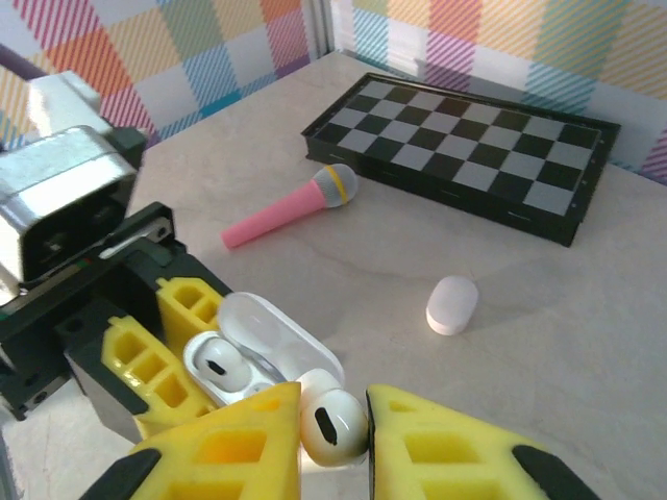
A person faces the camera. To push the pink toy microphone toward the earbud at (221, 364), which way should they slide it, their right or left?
right
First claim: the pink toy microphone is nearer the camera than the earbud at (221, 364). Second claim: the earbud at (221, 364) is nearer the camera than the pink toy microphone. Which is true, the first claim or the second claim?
the second claim
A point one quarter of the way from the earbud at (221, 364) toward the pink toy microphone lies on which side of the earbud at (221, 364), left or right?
right
